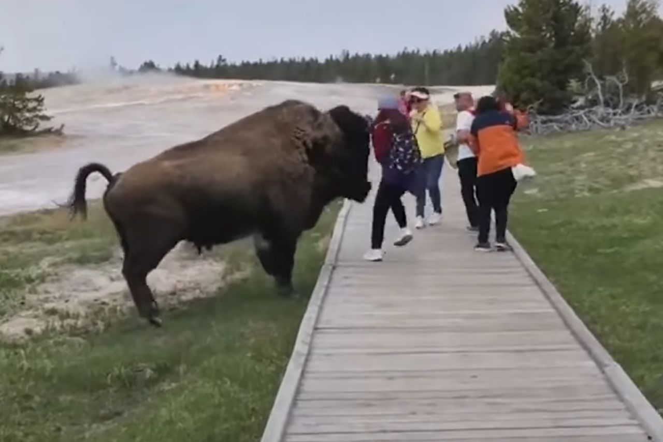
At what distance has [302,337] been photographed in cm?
739

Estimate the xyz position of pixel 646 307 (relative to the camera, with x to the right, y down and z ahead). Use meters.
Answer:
(2.42, 0.67, 8.53)

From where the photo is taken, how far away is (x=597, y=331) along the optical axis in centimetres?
796

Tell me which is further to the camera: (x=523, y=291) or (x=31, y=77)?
(x=31, y=77)

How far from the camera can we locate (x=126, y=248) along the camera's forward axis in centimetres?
909

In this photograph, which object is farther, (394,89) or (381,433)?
(394,89)

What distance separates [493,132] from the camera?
1060 cm

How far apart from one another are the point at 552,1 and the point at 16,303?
22.3 meters

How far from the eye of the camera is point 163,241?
8898mm

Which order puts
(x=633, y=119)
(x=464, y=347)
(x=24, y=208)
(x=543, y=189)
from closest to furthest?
(x=464, y=347)
(x=543, y=189)
(x=24, y=208)
(x=633, y=119)

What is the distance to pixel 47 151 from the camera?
35.5 metres

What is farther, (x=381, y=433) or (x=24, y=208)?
(x=24, y=208)

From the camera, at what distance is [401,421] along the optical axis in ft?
19.0

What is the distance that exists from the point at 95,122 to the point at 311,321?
39.6m

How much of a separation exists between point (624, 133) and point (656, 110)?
20.5 feet

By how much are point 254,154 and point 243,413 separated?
3688 millimetres

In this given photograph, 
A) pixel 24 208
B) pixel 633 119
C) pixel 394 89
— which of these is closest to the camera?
pixel 24 208

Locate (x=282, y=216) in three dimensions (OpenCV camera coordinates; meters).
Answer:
(-0.43, -0.04, 9.58)

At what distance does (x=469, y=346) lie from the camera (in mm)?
7242

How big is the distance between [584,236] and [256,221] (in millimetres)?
4155

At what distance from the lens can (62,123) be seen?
44.8 meters

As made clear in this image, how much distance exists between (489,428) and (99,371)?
2992 millimetres

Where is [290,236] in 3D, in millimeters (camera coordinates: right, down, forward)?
(-360, 133, 9672)
